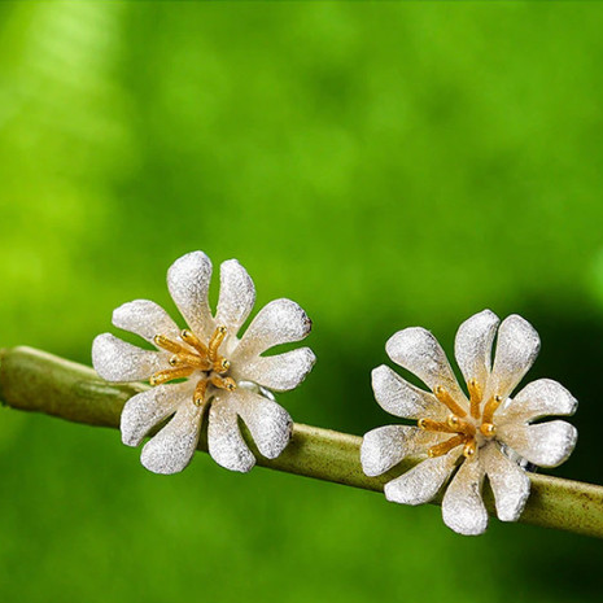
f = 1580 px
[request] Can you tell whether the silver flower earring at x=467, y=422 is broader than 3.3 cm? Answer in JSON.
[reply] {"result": false}
